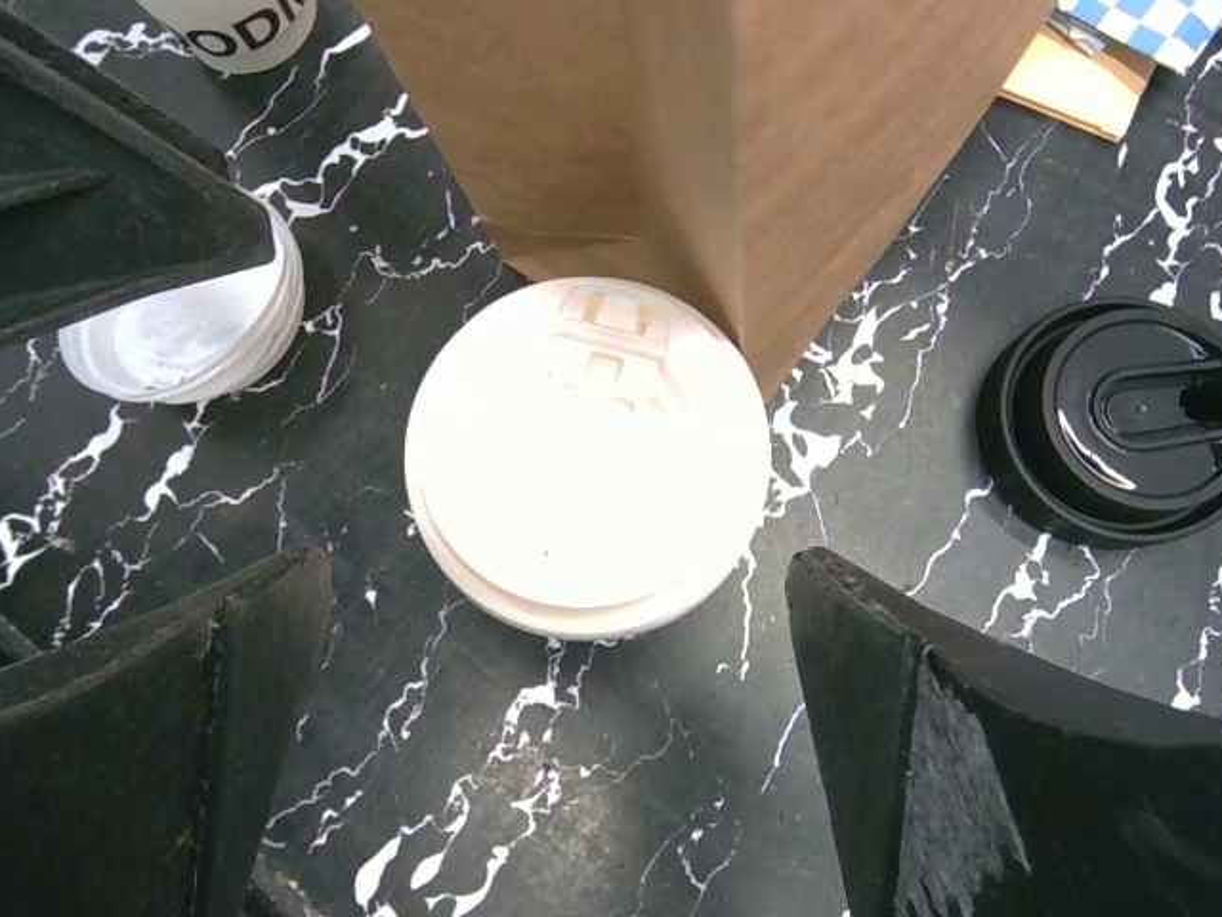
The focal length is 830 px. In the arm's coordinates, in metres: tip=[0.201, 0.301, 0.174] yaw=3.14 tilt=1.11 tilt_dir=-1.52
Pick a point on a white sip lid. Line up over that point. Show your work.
White sip lid: at (585, 449)
Where the gripper would land: (575, 583)
Offset right in the image ≈ 0.002 m
Offset up in the image ≈ 0.031 m
Image right, in the arm's axes = (cos(yaw), sin(yaw)) = (cos(3.14), sin(3.14)) = (-1.000, 0.002)
Image up, in the arm's axes = (-sin(yaw), cos(yaw)) = (-0.002, -1.000)
Move = offset right × image right + offset up × image up = 0.002 × (-1.000, 0.002) + 0.031 × (-0.002, -1.000) = (-0.002, -0.031) m
Goal = tip + move = (0.201, 0.301) + (-0.002, -0.031) = (0.199, 0.270) m
Distance to move = √((-0.002)² + (-0.031)²) = 0.031 m
Lined up before moving (within 0.02 m)? 0.031 ≥ 0.02, so no
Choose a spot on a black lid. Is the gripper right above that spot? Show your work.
Black lid: at (1119, 405)
Where the gripper would land: (575, 583)
Offset right in the image ≈ 0.175 m
Offset up in the image ≈ 0.065 m
Image right, in the arm's axes = (cos(yaw), sin(yaw)) = (cos(3.14), sin(3.14)) = (-1.000, 0.002)
Image up, in the arm's axes = (-sin(yaw), cos(yaw)) = (-0.002, -1.000)
Move = offset right × image right + offset up × image up = 0.175 × (-1.000, 0.002) + 0.065 × (-0.002, -1.000) = (-0.175, -0.065) m
Goal = tip + move = (0.201, 0.301) + (-0.175, -0.065) = (0.026, 0.236) m
Distance to move = √((-0.175)² + (-0.065)²) = 0.187 m
Lined up (within 0.02 m)? 0.187 ≥ 0.02, so no
